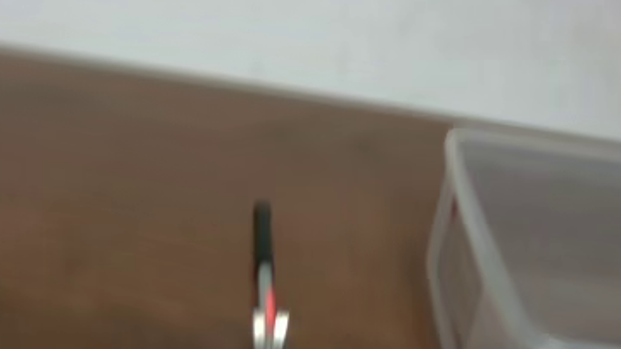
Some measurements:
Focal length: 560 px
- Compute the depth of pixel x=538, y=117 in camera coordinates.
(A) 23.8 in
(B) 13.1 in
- A
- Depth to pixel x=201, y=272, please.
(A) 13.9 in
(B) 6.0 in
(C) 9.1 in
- A
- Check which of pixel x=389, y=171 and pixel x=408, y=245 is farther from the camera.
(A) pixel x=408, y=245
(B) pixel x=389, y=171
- B
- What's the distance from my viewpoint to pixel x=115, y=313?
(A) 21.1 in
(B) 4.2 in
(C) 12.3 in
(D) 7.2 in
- C
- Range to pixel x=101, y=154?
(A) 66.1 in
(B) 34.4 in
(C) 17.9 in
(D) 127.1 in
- C
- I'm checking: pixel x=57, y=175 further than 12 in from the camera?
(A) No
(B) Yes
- B
